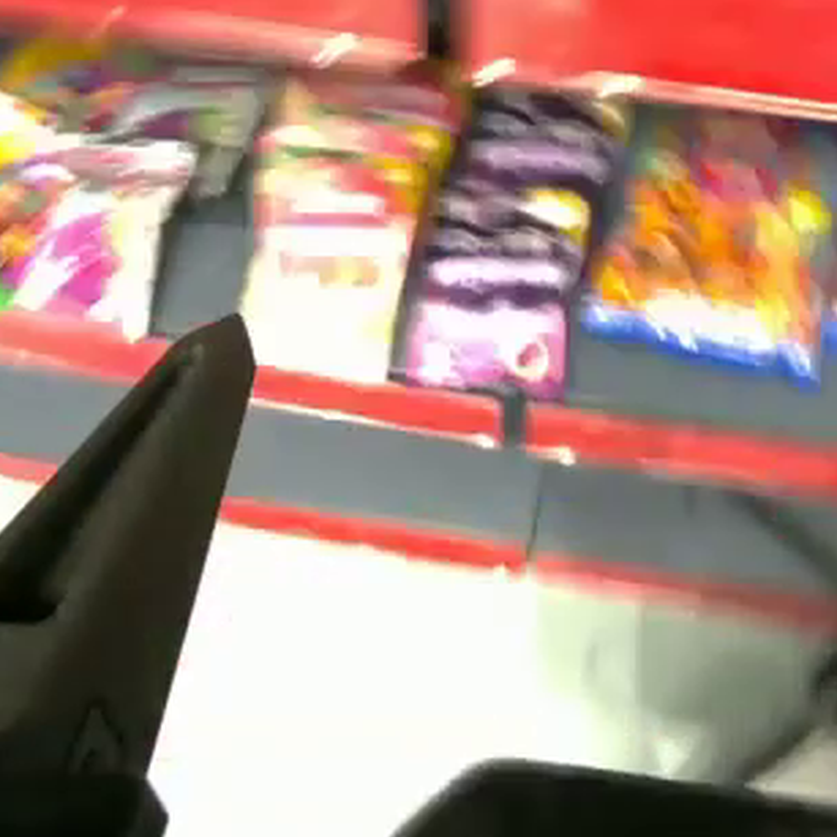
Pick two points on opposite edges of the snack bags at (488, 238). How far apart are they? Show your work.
Real size ~ 12.3 cm
Endpoints: (422, 223), (584, 262)
Size in pixels = sqrt((584 - 422)**2 + (262 - 223)**2) = 167 px
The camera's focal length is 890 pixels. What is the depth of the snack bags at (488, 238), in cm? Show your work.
Depth = focal length * real size / size in pixels = 890 * 12.3 / 167 = 65.6 cm
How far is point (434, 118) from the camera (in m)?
0.672
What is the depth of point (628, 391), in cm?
61.6
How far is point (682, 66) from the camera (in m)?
0.251
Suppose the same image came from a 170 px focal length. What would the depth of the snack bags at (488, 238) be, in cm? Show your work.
Depth = focal length * real size / size in pixels = 170 * 12.3 / 167 = 12.5 cm
